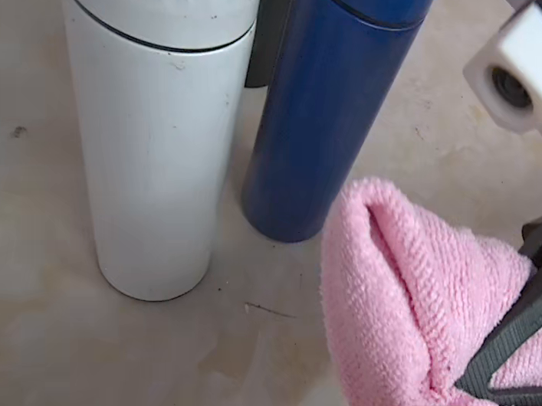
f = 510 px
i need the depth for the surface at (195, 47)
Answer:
19.6 cm.
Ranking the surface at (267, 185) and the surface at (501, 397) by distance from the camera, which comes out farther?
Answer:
The surface at (267, 185).
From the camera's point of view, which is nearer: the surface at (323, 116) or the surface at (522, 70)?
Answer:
The surface at (522, 70).
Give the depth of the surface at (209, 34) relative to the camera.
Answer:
19.4 cm.
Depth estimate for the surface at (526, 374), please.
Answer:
15.2 cm.
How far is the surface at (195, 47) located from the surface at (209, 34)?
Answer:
0.7 cm.
